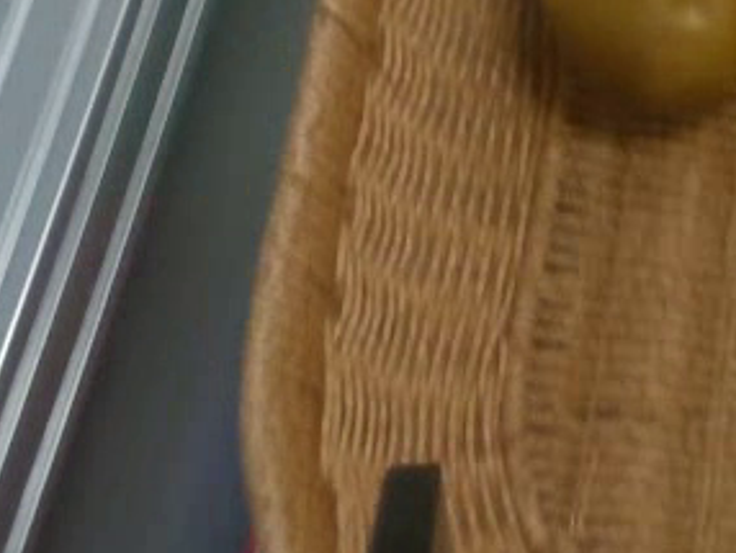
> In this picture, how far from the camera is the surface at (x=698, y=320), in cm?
40.9 cm
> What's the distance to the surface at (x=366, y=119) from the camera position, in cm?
41.6 cm
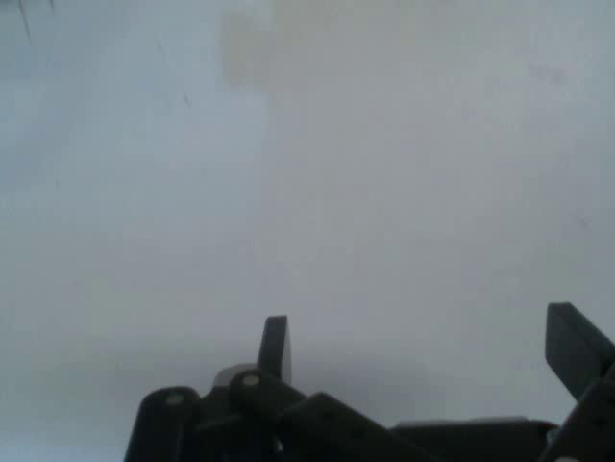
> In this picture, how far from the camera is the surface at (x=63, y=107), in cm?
40.0 cm
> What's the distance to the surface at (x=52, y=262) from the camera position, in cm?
40.8 cm
